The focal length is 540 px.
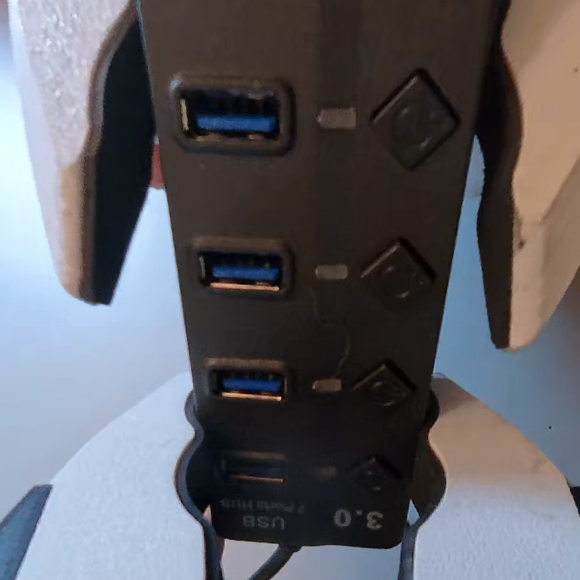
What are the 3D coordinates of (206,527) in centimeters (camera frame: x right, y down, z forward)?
(-1.3, 3.7, 7.8)

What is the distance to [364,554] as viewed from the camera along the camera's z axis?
190 millimetres

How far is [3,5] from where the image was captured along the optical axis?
0.323 meters

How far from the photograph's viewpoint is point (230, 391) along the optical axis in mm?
100

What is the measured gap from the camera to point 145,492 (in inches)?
3.36

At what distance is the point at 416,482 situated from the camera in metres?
0.100

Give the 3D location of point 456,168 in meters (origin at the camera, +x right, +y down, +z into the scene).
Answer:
(0.024, -0.016, 0.084)

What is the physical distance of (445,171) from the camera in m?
0.084

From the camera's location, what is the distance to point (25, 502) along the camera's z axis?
8.4 centimetres

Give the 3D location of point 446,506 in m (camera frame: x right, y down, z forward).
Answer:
(0.026, 0.036, 0.081)

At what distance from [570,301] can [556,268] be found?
5.72 inches

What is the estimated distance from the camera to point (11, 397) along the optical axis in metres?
0.245

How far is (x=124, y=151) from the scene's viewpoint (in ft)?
0.315
